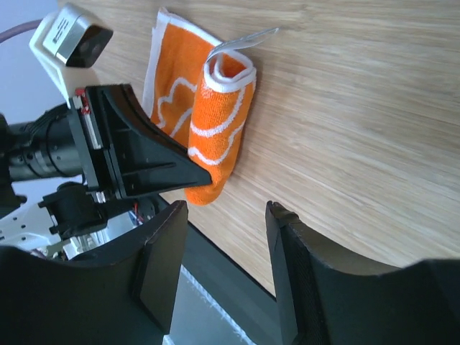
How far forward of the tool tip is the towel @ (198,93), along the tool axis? 10.7 cm.
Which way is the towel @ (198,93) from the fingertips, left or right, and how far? Left by 2.3 cm.
